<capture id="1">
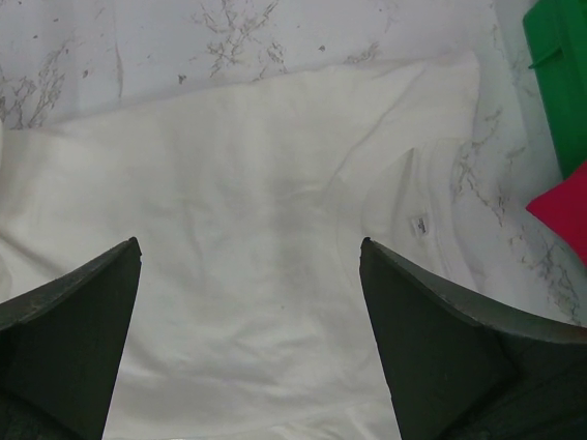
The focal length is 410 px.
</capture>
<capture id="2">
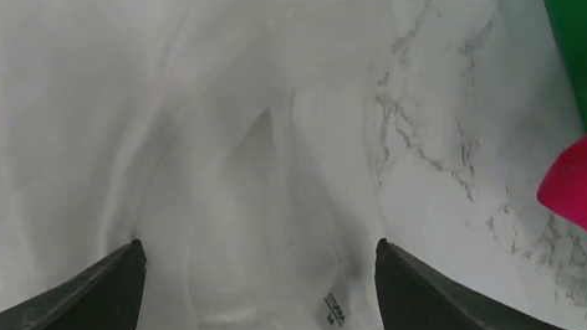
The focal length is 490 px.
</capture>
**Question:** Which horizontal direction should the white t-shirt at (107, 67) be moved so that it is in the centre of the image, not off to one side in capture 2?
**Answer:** Right

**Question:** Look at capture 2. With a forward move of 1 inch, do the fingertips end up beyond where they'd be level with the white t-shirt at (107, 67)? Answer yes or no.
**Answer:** No

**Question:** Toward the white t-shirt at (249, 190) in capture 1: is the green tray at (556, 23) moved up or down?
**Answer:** Down

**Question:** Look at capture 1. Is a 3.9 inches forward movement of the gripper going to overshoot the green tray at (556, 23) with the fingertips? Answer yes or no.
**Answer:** No

